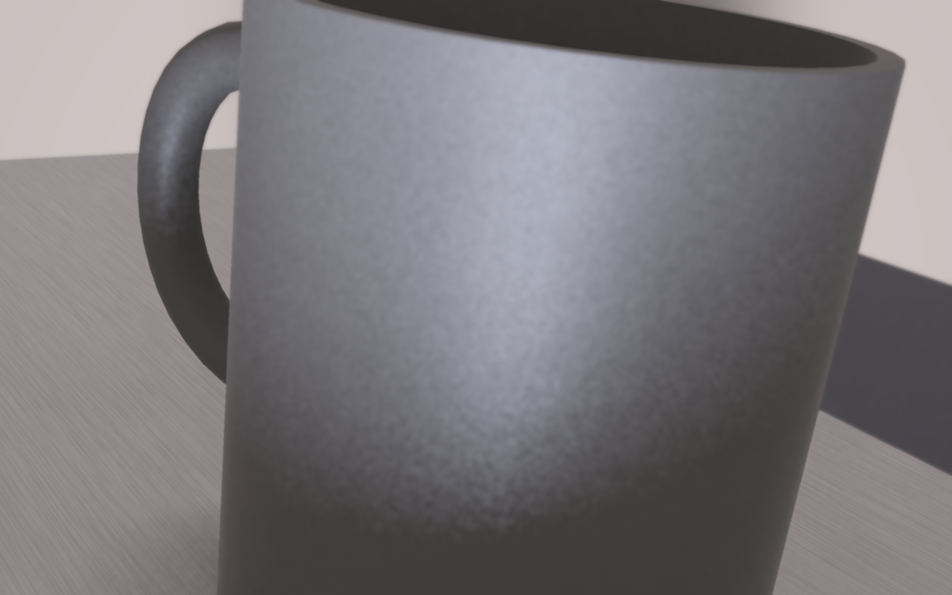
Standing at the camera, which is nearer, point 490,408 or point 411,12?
point 490,408

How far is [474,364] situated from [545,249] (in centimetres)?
1.4

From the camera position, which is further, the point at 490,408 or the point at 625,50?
the point at 625,50

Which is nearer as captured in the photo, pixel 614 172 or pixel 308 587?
pixel 614 172

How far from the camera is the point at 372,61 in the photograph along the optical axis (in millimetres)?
103

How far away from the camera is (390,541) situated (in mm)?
117

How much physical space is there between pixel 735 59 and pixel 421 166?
0.072 meters

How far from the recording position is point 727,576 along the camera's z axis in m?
0.125

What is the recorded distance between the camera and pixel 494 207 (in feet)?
0.335

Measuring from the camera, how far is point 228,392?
13.7 cm

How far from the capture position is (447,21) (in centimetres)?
16.5

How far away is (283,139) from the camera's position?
0.113 metres

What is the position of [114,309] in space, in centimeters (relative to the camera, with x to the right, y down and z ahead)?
(-8.0, 0.3, 24.6)

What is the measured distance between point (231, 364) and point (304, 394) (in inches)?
0.77

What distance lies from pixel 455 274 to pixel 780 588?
0.097 metres

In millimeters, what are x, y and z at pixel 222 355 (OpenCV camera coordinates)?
(-41, 9, 176)

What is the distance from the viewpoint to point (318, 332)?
4.52 inches

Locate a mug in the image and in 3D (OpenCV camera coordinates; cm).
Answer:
(515, 286), at (0.4, -0.1, 10.4)
